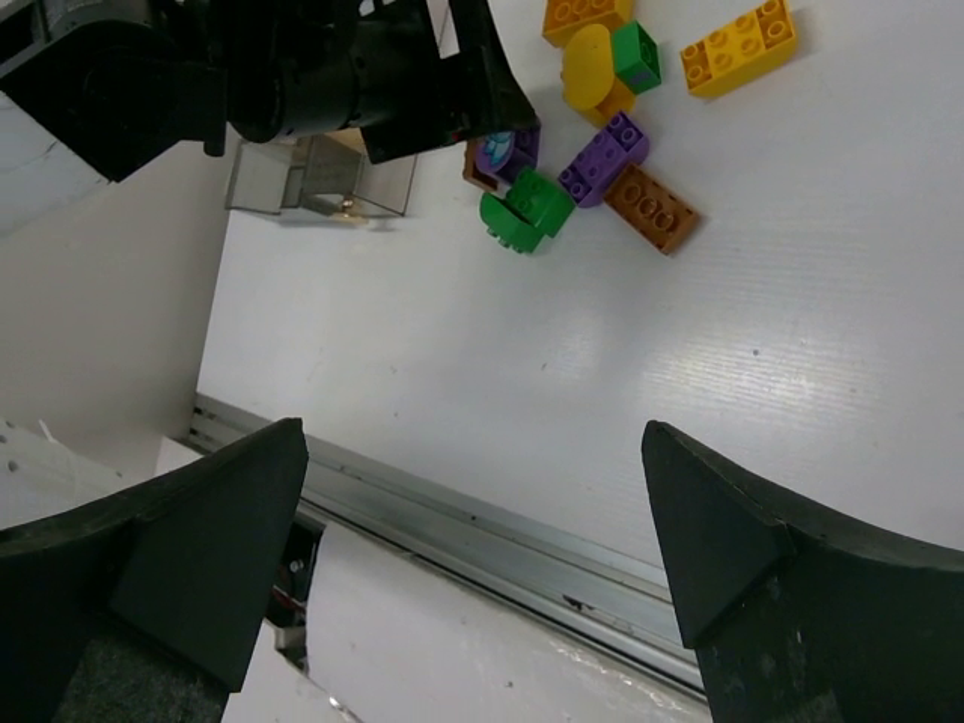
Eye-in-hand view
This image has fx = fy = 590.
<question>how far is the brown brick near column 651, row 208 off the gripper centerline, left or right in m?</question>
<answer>Right: 0.105 m.</answer>
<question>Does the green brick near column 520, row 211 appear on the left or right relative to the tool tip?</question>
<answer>Right.</answer>
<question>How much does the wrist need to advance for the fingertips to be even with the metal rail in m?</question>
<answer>0.111 m.</answer>
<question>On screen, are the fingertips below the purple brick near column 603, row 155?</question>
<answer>Yes.</answer>
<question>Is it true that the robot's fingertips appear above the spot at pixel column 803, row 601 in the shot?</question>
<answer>Yes.</answer>
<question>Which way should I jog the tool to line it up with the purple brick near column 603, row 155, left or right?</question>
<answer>Right.</answer>
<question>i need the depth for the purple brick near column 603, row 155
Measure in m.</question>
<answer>0.395 m.</answer>
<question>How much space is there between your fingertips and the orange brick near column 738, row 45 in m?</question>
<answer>0.318 m.</answer>
